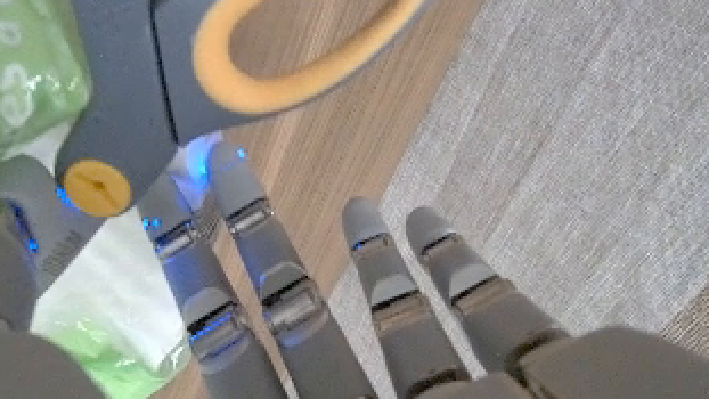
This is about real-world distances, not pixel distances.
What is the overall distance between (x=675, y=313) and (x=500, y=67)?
0.198 meters

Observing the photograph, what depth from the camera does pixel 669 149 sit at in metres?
0.356

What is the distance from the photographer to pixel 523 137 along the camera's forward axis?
0.412m

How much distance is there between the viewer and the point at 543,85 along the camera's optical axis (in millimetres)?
398

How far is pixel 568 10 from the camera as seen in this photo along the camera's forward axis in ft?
1.260

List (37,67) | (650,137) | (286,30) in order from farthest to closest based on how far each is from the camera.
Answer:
(650,137) > (286,30) > (37,67)

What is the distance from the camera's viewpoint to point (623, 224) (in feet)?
1.231

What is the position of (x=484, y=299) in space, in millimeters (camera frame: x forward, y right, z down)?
(127, 31, 23)

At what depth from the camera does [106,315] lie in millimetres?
166

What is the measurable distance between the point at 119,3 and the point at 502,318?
0.328ft

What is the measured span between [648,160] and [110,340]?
0.342m

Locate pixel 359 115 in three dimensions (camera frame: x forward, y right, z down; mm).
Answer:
(377, 0, -52)

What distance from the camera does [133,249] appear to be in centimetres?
16.2

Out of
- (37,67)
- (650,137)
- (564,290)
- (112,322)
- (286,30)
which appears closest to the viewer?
(37,67)

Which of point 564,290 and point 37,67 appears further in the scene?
point 564,290

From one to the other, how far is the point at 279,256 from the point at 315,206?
0.944 ft

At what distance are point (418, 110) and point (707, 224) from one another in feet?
0.686

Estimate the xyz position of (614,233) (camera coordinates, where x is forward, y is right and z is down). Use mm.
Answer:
(379, 176, 25)

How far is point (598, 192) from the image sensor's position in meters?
0.384

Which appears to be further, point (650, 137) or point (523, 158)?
point (523, 158)

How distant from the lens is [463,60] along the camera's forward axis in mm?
433

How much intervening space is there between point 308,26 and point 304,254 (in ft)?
0.673
